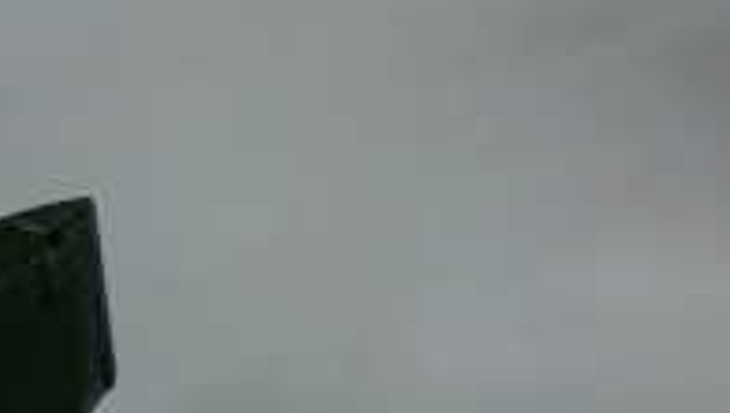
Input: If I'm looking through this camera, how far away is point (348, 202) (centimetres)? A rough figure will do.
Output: 23 centimetres
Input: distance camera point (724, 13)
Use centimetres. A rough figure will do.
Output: 31 centimetres
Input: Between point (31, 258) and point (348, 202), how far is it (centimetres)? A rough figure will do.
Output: 16 centimetres
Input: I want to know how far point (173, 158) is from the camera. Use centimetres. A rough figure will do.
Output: 24 centimetres
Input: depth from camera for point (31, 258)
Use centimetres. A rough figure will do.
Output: 8 centimetres
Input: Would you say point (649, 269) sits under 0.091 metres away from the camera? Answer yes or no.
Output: No
